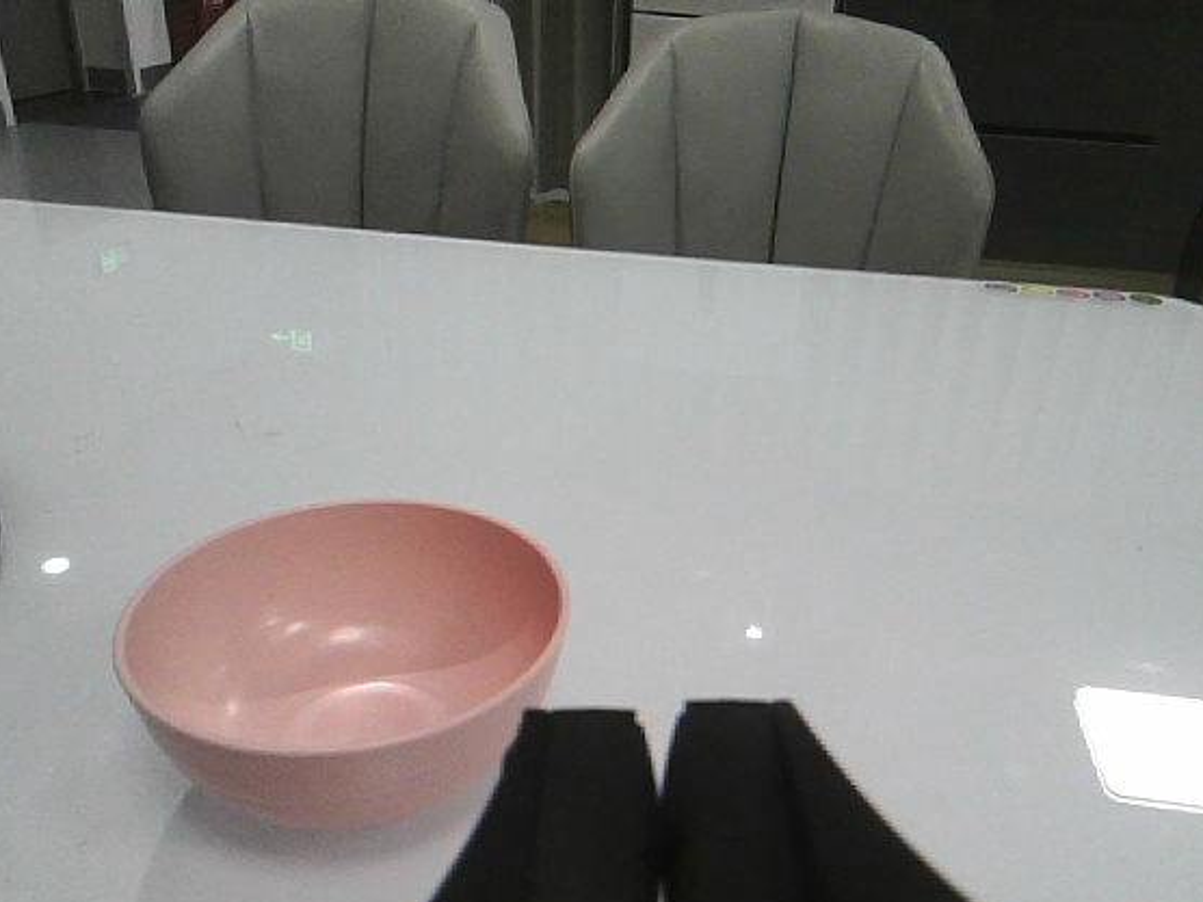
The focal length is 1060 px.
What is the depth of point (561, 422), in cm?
59.6
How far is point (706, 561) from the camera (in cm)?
46.9
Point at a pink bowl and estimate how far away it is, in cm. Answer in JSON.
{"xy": [334, 665], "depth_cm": 37.1}
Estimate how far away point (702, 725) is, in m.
0.110
